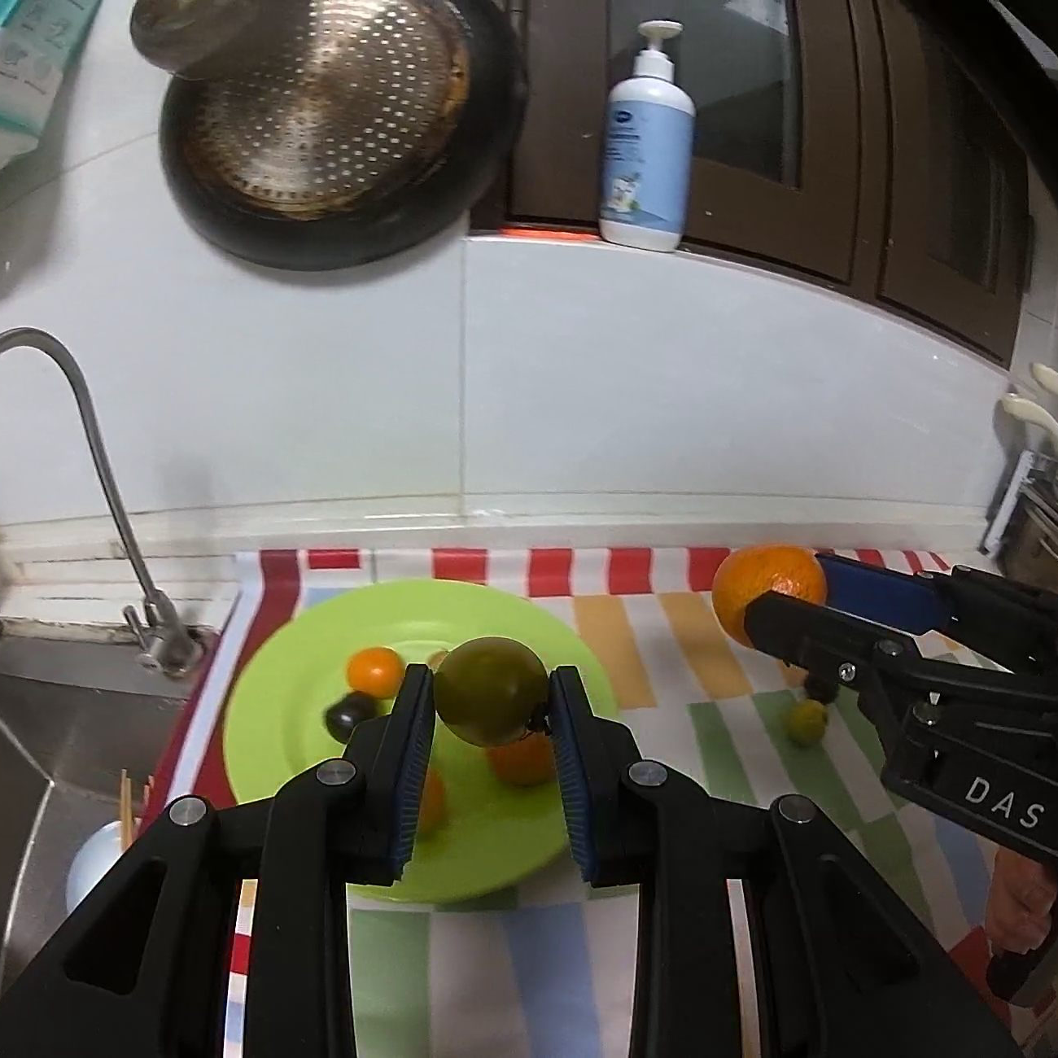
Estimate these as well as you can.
Question: Of the dark green round fruit seen at (487, 691) and the small yellow-green fruit seen at (806, 719), how many sit further right in the photo than the small yellow-green fruit seen at (806, 719): none or one?
Answer: none

Question: If your gaze crosses the photo side to side and lands on the curved tap earlier than the small yellow-green fruit seen at (806, 719), which edge is it heading toward, right or left?
Answer: right

Question: Of the curved tap and the pump bottle seen at (648, 137), how many sit further right in the photo than the pump bottle seen at (648, 137): none or one?
Answer: none

Question: Stretching a string straight from the camera to each, which of the dark green round fruit seen at (487, 691) or the curved tap needs less string?
Answer: the dark green round fruit

Question: In a depth map from this camera where larger values mean farther, would the dark green round fruit seen at (487, 691) have a larger value than the curved tap?
Answer: no

